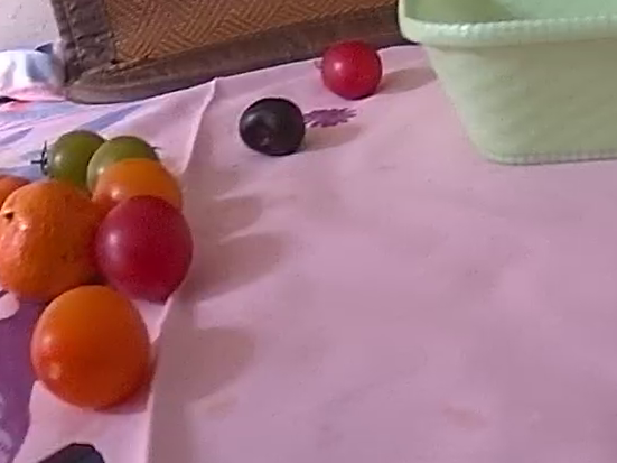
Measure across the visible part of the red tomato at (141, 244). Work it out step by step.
Physical span: about 2.9 cm
Edges: (100, 224), (189, 268)
Apparent span = sqrt((189 - 100)^2 + (268 - 224)^2) = 99 px
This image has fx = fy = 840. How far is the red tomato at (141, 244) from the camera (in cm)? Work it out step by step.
Distance from the camera = focal length * physical span / apparent span = 840 * 2.9 / 99 = 24.6 cm
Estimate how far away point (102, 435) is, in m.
0.186
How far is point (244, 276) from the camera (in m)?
0.241
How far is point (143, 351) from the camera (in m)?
0.196
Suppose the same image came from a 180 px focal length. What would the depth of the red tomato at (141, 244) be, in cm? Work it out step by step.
Distance from the camera = focal length * physical span / apparent span = 180 * 2.9 / 99 = 5.3 cm
